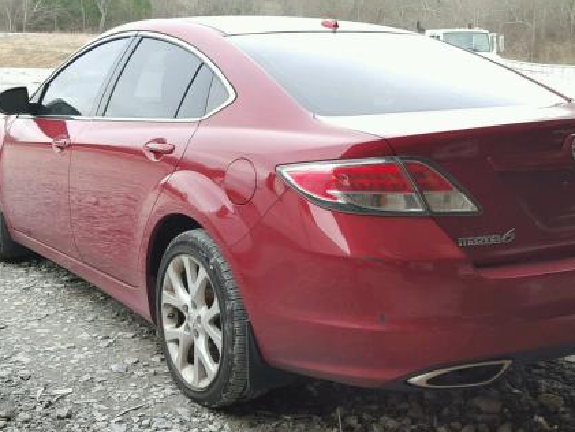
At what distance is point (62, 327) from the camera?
440 centimetres

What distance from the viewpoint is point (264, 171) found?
2859 millimetres

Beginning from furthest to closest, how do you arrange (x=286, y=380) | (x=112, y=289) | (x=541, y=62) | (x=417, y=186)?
(x=541, y=62), (x=112, y=289), (x=286, y=380), (x=417, y=186)

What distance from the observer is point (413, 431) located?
3.07 meters

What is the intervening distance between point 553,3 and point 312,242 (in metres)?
82.9

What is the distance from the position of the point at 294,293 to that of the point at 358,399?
0.81 meters

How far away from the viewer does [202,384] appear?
329cm

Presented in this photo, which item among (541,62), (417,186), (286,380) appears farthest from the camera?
(541,62)

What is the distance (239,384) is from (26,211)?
2.46m

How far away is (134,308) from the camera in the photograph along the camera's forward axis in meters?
3.86

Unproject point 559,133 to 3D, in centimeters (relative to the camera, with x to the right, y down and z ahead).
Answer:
(90, -27, 271)

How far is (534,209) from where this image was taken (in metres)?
2.67

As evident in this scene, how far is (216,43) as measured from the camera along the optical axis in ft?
11.6

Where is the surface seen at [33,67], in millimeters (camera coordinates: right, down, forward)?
(-13384, -7813, 44072)

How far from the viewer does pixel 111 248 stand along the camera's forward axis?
3956 millimetres

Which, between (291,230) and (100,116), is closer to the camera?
(291,230)

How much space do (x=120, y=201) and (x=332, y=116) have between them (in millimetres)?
1298

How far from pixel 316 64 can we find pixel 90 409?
1685mm

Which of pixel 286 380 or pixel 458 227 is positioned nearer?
pixel 458 227

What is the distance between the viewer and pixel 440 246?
8.27 ft

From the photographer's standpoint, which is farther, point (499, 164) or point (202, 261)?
point (202, 261)

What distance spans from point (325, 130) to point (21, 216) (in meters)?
2.94

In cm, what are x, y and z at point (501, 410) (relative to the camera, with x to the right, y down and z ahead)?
(84, 77, 320)
